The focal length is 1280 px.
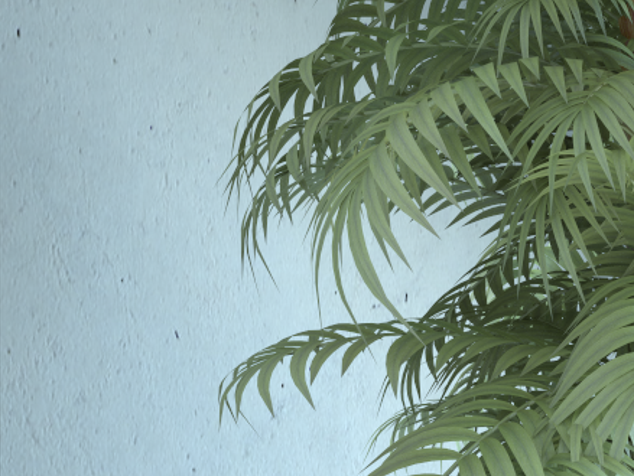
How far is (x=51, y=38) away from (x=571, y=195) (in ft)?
3.97

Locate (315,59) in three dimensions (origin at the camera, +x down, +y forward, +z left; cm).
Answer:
(-16, 115, 0)

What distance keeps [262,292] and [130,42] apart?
1.51 feet

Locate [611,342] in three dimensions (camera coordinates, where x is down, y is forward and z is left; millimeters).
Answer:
(81, 980, -229)

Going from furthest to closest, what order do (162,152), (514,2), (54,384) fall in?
1. (162,152)
2. (54,384)
3. (514,2)

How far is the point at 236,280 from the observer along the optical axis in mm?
2186

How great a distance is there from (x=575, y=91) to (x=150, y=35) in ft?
3.84

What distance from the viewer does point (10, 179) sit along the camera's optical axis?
201 centimetres

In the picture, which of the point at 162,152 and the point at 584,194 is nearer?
the point at 584,194

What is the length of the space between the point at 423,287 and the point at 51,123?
2.43ft

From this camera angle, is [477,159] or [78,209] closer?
[477,159]

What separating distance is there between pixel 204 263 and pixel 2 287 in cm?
34

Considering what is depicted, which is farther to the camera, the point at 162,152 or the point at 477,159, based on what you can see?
the point at 162,152

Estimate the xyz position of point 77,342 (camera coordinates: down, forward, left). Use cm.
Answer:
(17, 204, 38)

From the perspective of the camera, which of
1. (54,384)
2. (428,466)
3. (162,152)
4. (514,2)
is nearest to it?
(514,2)

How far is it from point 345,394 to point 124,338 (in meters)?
0.42

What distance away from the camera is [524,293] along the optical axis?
1.32 metres

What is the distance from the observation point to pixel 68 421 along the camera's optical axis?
2015 mm

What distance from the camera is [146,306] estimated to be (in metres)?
2.10

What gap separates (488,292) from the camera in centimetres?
155

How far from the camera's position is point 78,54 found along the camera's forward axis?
2092 millimetres

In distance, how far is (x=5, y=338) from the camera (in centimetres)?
198

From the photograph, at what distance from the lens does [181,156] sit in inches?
85.1
